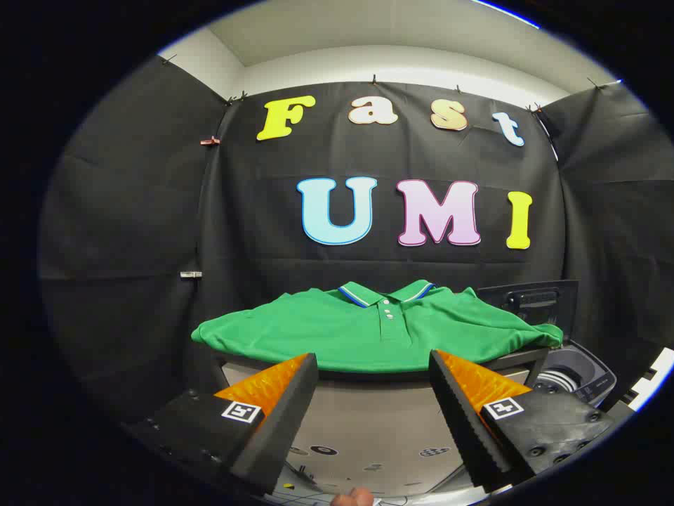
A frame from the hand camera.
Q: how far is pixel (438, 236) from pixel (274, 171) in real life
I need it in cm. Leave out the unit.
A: 77
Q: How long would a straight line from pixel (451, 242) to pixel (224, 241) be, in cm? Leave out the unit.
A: 97
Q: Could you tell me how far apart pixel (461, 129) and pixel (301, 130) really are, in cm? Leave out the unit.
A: 77
